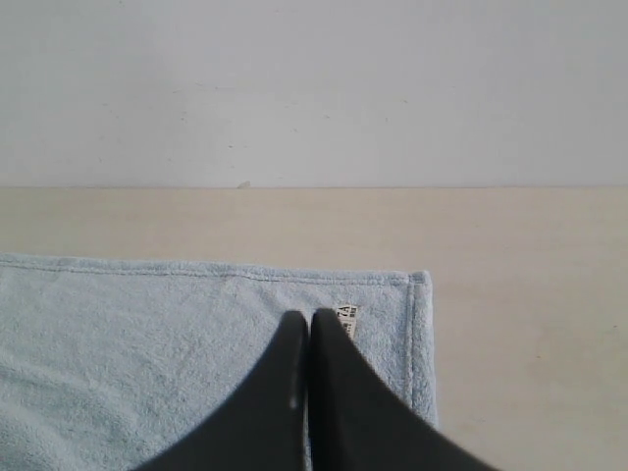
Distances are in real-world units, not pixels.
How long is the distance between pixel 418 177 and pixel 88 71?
18.39 inches

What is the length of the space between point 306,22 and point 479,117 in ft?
0.79

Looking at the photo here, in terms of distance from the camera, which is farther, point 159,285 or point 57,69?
point 57,69

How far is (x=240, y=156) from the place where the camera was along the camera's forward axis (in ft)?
2.25

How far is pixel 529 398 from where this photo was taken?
0.34m

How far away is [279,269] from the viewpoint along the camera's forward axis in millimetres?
508

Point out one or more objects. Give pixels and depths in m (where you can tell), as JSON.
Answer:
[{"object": "towel", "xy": [137, 344], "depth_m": 0.425}, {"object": "label", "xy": [346, 316]}]

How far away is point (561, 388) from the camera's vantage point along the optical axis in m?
0.35

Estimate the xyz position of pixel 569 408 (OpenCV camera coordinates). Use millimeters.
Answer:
(175, 131, 333)

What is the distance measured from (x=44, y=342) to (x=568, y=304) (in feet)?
1.53

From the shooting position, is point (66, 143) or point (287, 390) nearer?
point (287, 390)

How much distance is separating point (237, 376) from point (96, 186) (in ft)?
1.62

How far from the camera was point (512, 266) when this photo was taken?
0.48m

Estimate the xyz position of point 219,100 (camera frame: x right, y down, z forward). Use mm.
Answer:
(-125, -155, 649)

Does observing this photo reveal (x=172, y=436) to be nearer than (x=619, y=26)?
Yes

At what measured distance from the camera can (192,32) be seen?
609 mm

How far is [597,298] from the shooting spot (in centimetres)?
43.0

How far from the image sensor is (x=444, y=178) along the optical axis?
0.65m
